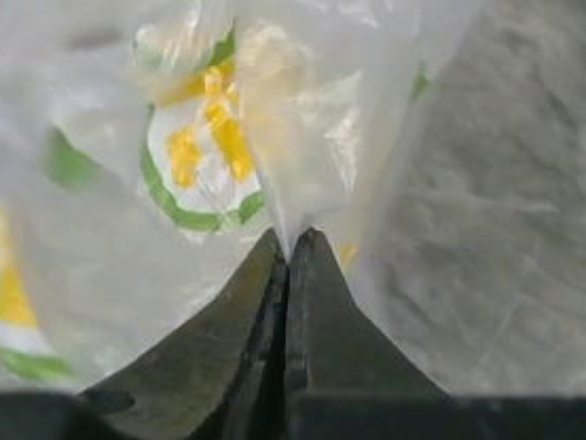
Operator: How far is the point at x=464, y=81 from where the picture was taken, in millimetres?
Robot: 306 mm
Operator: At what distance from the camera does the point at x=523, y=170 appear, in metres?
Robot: 0.302 m
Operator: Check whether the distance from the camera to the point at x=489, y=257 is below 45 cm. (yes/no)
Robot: yes
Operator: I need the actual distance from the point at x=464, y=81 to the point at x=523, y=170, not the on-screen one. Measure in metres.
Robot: 0.040 m
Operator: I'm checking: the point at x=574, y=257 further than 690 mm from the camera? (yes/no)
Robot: no
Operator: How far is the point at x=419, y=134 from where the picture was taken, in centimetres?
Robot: 31.3 cm
